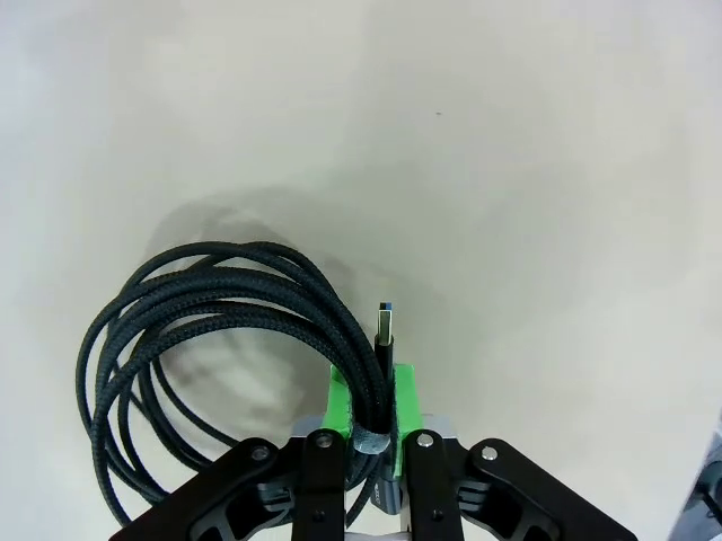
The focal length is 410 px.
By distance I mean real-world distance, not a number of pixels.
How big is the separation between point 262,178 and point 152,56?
2.78 inches

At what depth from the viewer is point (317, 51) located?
13.1 cm

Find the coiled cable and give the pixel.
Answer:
[238,283]

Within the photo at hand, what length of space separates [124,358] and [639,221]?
0.749ft

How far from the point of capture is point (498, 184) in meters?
0.148

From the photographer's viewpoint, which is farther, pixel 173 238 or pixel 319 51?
pixel 173 238

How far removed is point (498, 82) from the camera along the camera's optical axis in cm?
13.4

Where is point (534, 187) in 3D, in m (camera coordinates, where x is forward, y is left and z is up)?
(0.147, -0.068, 0.036)

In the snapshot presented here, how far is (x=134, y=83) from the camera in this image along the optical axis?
0.134 meters

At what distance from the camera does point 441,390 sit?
0.179 meters

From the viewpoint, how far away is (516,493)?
0.082 metres

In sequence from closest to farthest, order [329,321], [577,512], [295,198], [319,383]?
[577,512]
[329,321]
[295,198]
[319,383]

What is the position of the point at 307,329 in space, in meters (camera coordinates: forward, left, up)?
(0.126, 0.017, -0.015)

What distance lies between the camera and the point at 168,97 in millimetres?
137

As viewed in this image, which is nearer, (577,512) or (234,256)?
(577,512)

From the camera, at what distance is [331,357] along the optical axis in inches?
5.02

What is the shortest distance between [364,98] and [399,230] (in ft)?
0.169

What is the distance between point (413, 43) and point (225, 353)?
151 mm
